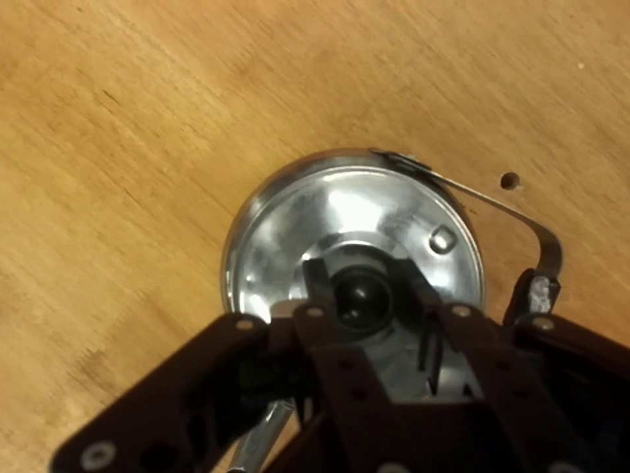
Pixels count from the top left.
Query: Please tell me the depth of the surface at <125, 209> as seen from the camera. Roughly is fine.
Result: 257 millimetres
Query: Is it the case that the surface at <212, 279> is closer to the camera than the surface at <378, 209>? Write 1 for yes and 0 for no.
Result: 0
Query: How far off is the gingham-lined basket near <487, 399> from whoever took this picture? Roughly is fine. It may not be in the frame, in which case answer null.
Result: null
